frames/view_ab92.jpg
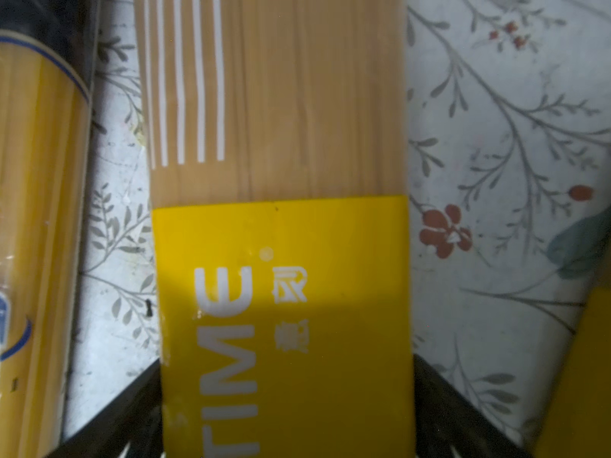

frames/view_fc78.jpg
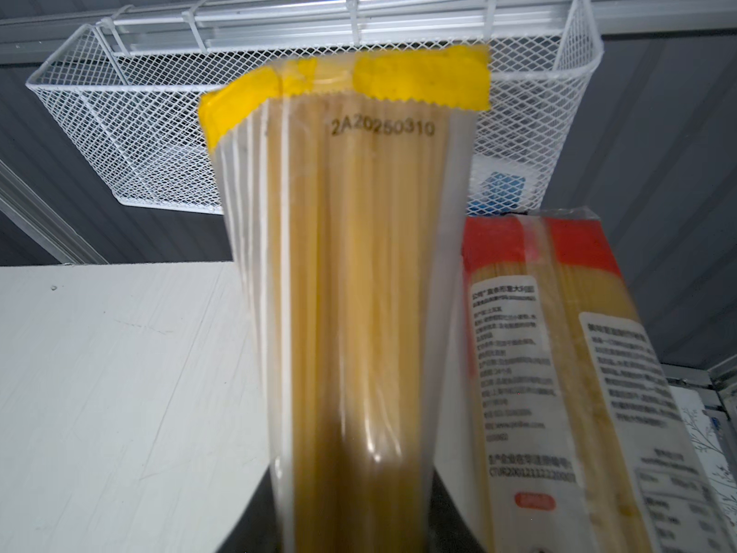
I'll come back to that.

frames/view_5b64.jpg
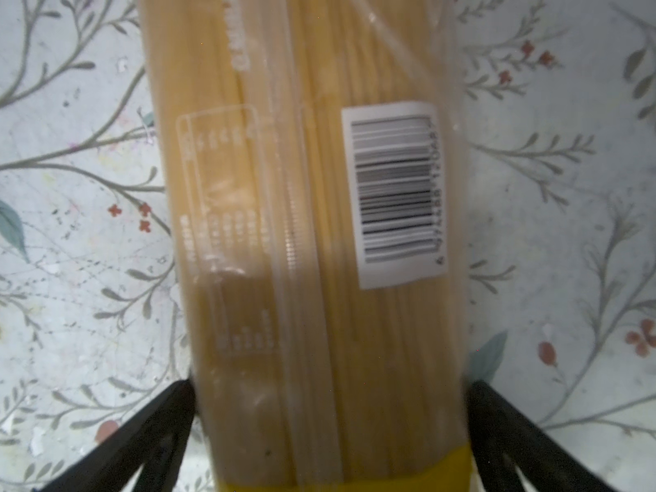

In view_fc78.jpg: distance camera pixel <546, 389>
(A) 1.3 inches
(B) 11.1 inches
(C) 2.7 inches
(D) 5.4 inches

D

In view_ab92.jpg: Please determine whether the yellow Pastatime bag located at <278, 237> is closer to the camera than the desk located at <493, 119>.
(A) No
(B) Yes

B

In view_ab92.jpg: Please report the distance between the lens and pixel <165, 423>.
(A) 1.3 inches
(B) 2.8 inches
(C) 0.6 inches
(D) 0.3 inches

B

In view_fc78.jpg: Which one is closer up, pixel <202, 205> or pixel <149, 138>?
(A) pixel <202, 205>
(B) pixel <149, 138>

B

